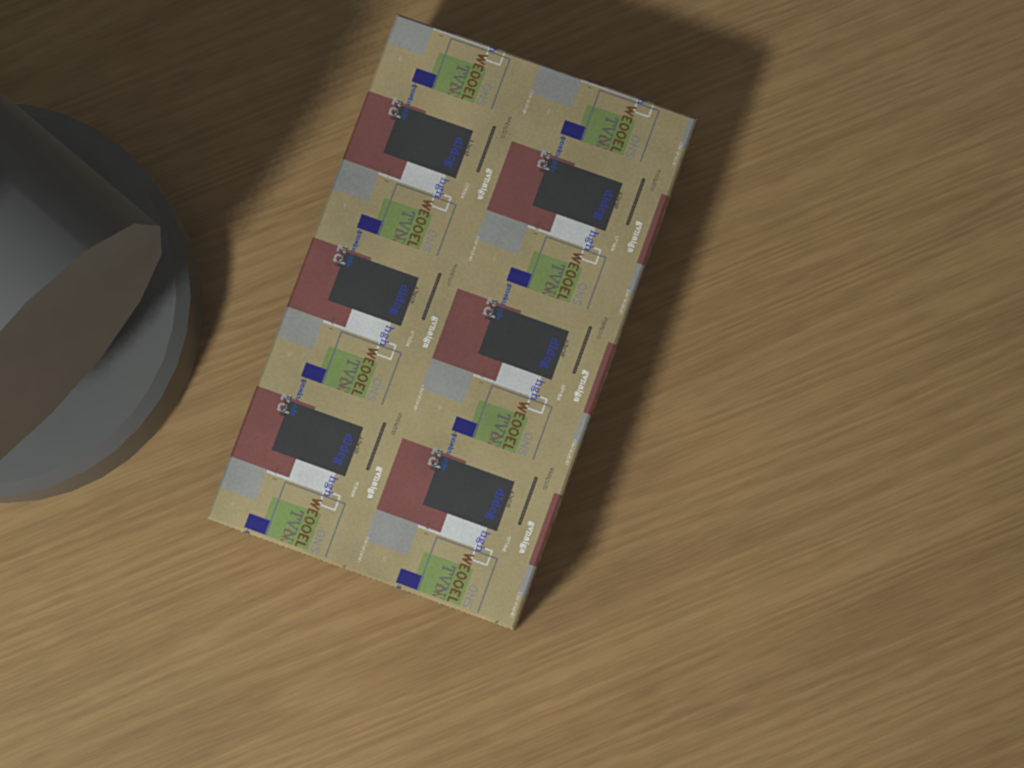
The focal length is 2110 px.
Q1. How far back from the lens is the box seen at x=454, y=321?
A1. 66.3 cm.

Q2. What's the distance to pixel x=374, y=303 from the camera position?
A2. 66.4 cm.

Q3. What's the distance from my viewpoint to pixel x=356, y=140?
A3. 67.0 cm.

